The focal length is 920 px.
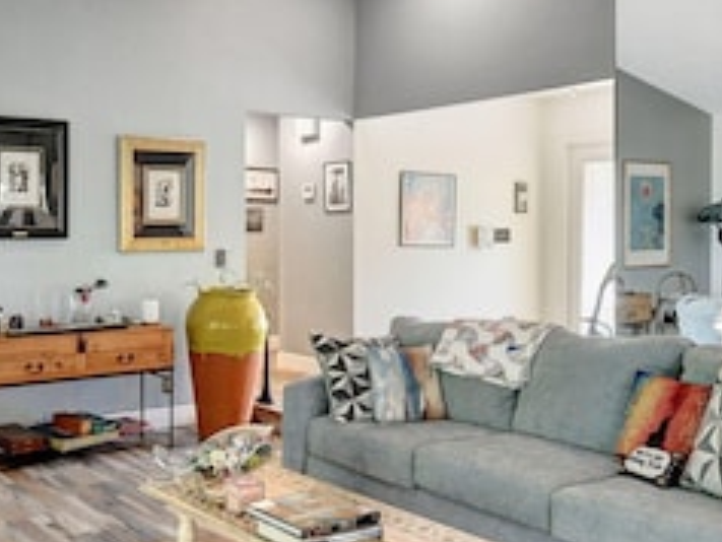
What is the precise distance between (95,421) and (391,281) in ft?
9.27

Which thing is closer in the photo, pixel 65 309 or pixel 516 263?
pixel 65 309

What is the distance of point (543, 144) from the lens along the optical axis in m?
8.18

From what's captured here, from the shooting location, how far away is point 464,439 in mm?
3698

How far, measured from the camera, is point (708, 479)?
10.1 feet

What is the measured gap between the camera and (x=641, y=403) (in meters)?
3.50

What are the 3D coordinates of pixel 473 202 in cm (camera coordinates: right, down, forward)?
(85, -55, 771)

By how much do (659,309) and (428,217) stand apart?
279 centimetres

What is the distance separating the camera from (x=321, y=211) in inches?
289

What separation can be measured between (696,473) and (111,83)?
12.7 ft

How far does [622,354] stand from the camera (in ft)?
12.3

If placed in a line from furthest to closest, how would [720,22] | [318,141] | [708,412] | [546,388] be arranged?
1. [318,141]
2. [720,22]
3. [546,388]
4. [708,412]

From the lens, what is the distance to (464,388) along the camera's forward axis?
4.10 m

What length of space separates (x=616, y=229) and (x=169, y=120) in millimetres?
2688

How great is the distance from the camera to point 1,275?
5001mm

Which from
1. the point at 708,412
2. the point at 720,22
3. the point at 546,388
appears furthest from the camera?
the point at 720,22

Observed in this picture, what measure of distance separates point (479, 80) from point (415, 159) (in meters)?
1.43

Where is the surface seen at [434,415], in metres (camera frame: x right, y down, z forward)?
(0.29, 0.62, 4.09)

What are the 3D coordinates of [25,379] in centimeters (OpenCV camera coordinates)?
(-179, 58, 472)

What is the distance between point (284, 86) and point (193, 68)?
739 mm

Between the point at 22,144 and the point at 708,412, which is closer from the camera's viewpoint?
the point at 708,412

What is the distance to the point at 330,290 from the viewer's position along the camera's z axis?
7.32 metres

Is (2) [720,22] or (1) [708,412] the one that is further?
(2) [720,22]
